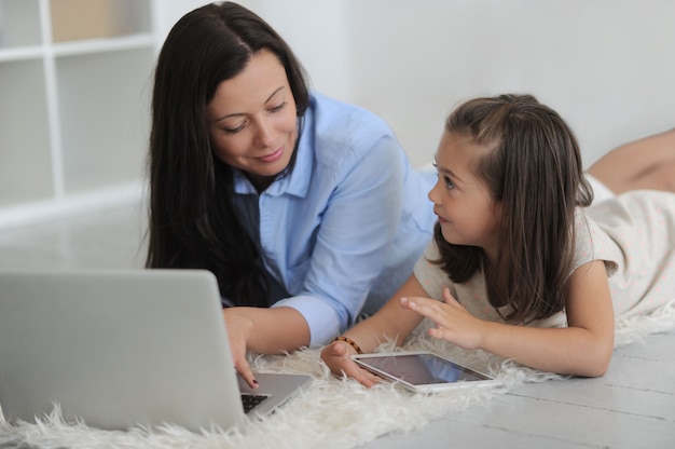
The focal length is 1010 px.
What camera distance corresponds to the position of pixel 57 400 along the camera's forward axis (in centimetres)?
132

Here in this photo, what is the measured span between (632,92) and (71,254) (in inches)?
64.2

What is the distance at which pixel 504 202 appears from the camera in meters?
1.50

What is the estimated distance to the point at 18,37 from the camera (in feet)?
10.9

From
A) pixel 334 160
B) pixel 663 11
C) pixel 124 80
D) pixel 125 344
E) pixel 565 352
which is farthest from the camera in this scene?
pixel 124 80

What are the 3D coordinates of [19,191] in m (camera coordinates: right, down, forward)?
(-1.08, -0.11, 3.43)

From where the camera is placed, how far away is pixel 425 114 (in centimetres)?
344

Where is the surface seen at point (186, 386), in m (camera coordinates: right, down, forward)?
(-0.19, 0.20, 1.23)

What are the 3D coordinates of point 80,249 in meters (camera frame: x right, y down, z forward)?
(-0.72, 0.07, 2.83)

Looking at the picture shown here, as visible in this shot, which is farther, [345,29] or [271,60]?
[345,29]

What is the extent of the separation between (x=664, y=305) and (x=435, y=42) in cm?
176

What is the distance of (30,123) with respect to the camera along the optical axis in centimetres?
338

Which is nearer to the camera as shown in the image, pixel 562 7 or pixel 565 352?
pixel 565 352

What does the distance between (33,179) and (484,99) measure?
2242 millimetres

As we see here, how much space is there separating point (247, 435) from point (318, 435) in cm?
9

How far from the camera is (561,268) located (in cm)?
150

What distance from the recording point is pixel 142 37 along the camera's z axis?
3.58 m

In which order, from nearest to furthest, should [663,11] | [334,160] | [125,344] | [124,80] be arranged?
[125,344]
[334,160]
[663,11]
[124,80]

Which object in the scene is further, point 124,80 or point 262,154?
point 124,80

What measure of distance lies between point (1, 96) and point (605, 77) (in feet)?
6.47

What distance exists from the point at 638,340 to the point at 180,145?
0.83m

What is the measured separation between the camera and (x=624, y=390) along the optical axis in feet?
4.77

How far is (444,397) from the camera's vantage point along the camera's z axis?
1389mm
